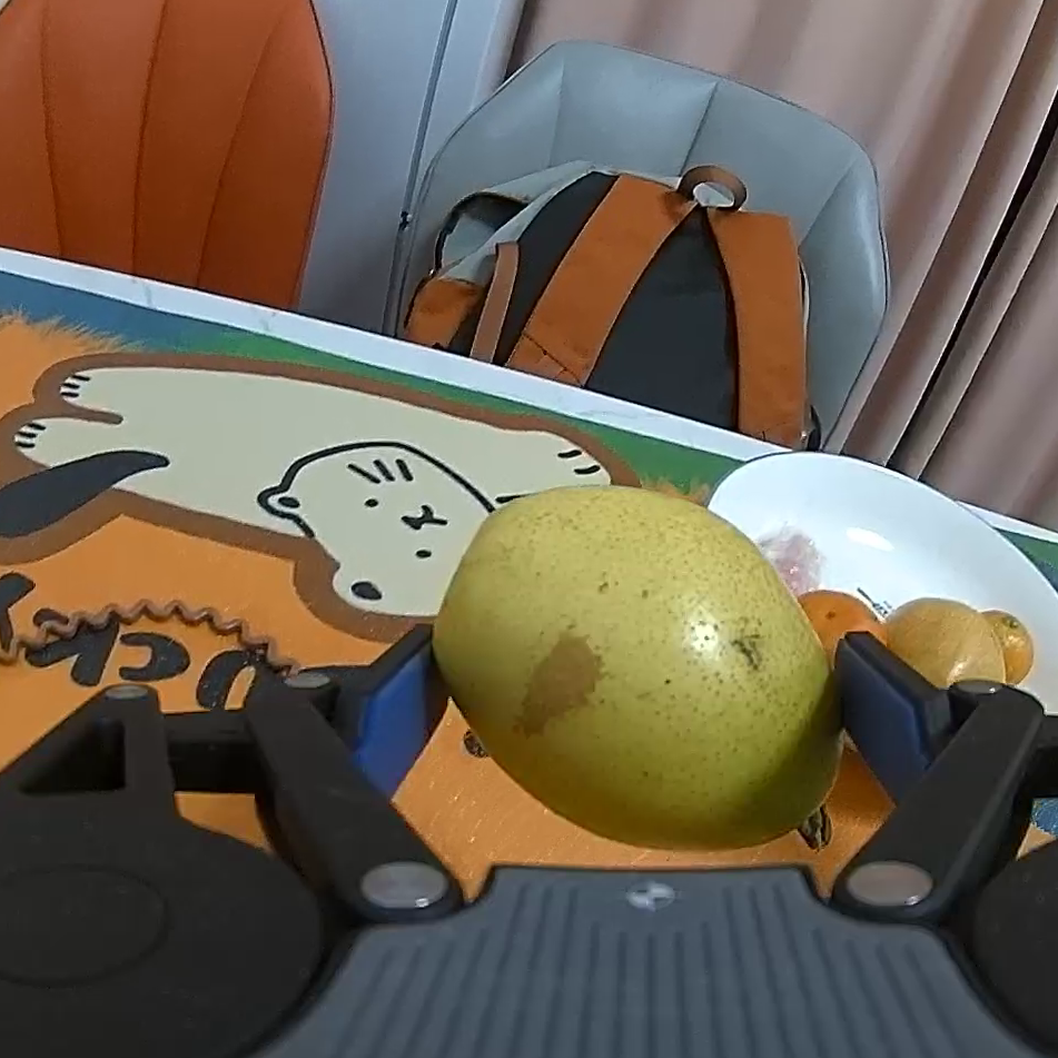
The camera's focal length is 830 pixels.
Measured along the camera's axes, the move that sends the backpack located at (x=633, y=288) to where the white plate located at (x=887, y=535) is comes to 13.8 cm right, 18.1 cm down and 27.3 cm back.
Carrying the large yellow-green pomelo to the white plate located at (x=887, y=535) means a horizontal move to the right in the frame.
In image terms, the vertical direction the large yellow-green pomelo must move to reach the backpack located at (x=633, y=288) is up.
